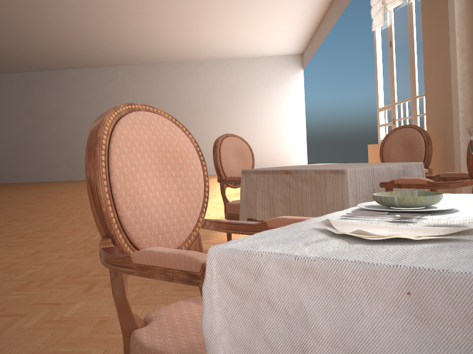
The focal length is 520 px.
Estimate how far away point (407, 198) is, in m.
0.91
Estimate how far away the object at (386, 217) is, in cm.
81.5
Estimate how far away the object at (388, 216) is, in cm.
83.6
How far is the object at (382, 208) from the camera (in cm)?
92.5
